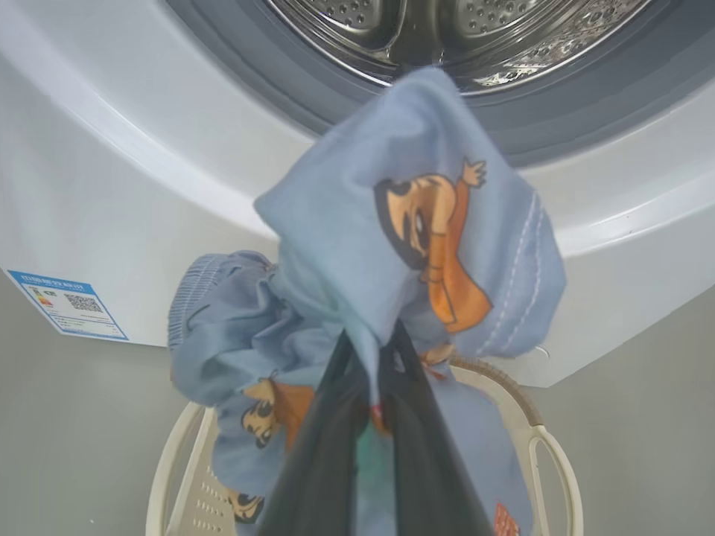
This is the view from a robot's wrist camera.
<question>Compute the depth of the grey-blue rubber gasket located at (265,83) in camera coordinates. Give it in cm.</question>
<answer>18.4cm</answer>
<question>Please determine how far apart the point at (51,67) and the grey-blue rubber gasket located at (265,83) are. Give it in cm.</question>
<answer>9.9cm</answer>
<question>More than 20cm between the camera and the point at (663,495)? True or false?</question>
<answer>true</answer>
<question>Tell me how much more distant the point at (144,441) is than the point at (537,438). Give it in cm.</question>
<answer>6.3cm</answer>
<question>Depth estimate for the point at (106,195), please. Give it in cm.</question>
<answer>22.4cm</answer>
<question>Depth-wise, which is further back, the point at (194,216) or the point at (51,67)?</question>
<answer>the point at (194,216)</answer>
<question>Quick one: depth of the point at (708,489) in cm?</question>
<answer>43.5cm</answer>
